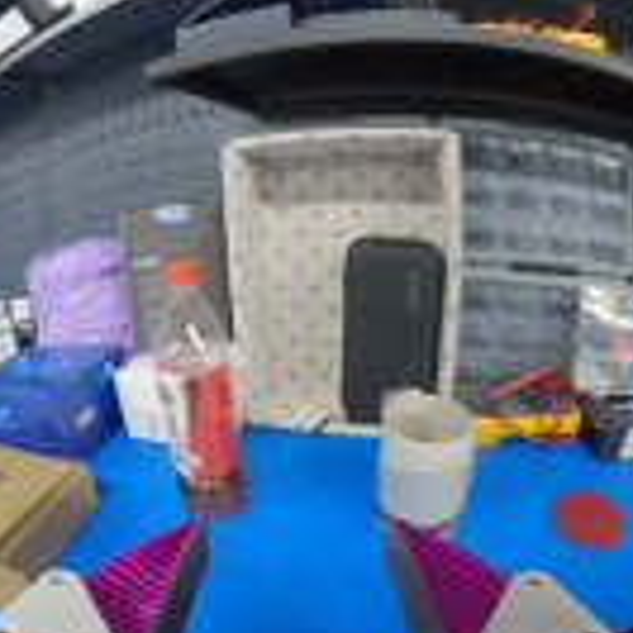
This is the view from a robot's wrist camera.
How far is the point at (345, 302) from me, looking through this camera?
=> Around 0.437 m.
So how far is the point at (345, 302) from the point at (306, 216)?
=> 0.116 m
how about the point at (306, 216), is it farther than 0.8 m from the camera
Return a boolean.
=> False
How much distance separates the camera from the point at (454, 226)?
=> It's roughly 0.390 m from the lens.
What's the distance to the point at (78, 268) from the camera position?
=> 0.507 m or so.
